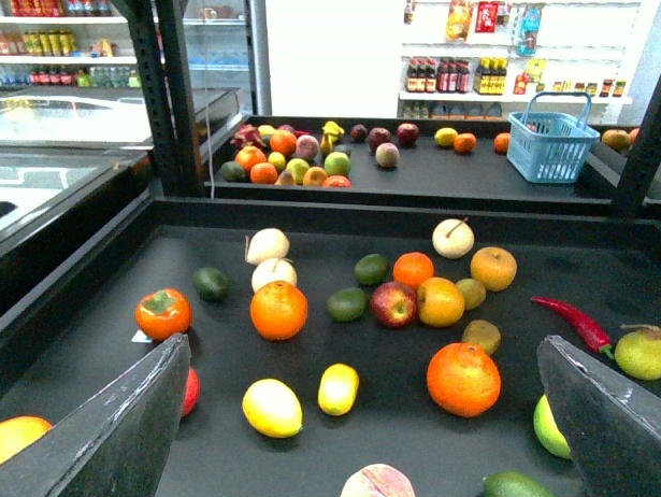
### Which sits further from the lens, the spot at pixel (x=212, y=184) or the spot at pixel (x=44, y=317)?
The spot at pixel (x=212, y=184)

### Of the spot at pixel (x=279, y=476) and the spot at pixel (x=502, y=295), is the latter farther from the camera?
Yep

### Determine whether the spot at pixel (x=614, y=336) is positioned farther from the camera than the spot at pixel (x=430, y=244).
Nope

